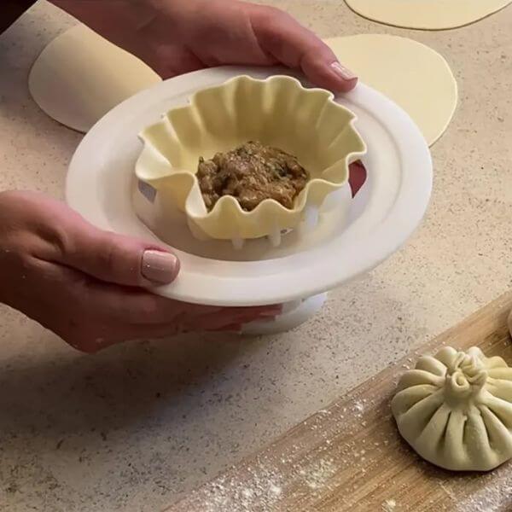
What is the depth value of the wooden cutting board?
[A] 58.1 centimetres [B] 16.7 centimetres [C] 25.3 centimetres [D] 38.4 centimetres
A
Would the finished bun seen at 457,410 be farther from the viewpoint than the spot at 171,30?
[A] Yes [B] No
B
How far into the scene is the raw dough disc seen at 403,77, counting from the camera?
[A] 57.0 centimetres [B] 81.4 centimetres
B
Who's farther from the camera here, the spot at 226,217 or the spot at 23,136?
[A] the spot at 23,136 [B] the spot at 226,217
A
How far apart are the finished bun seen at 457,410 and the wooden cutting board seen at 363,452 in real space, point to point?
[A] 8.5 centimetres [B] 4.7 centimetres
B
Compute the depth of the white plastic mold seen at 258,259 in camera coordinates.
[A] 58.8 centimetres [B] 96.0 centimetres [C] 156.9 centimetres
A
